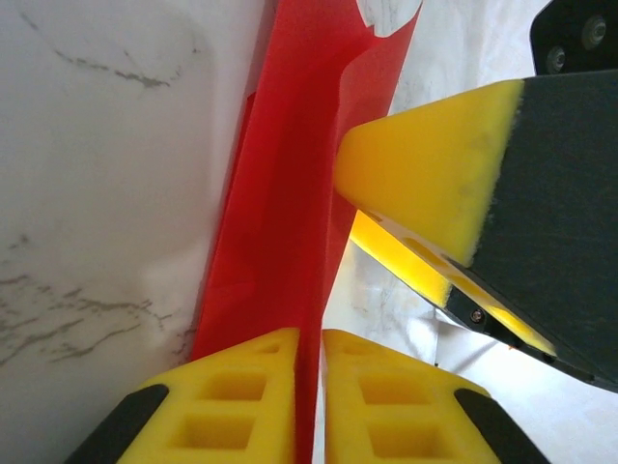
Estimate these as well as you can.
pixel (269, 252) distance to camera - 9.7 cm
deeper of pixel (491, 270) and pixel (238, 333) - pixel (238, 333)
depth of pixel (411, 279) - 14.2 cm
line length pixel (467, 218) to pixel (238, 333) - 5.7 cm
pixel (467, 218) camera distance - 6.6 cm
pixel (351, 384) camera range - 6.4 cm
